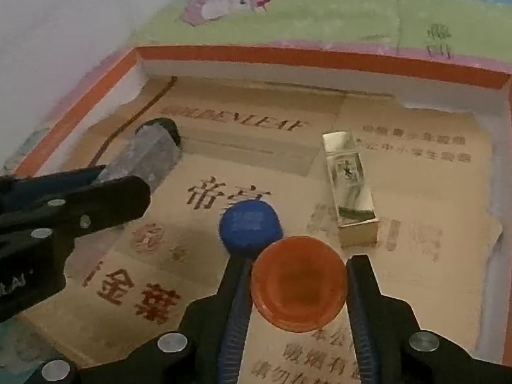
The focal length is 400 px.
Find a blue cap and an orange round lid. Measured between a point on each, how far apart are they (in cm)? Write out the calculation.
Blue cap: at (249, 228), depth: about 18.3 cm
Orange round lid: at (298, 281), depth: about 11.7 cm
Gap in the image plane: about 2.4 cm
Depth gap = 18.3 - 11.7 = 6.6 cm
Total distance = sqrt(gap in the image plane^2 + depth gap^2) = sqrt(2.4^2 + 6.6^2) = 7.0 cm
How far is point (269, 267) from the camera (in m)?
0.12
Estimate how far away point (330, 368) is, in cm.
14.7
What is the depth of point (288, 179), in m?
0.22
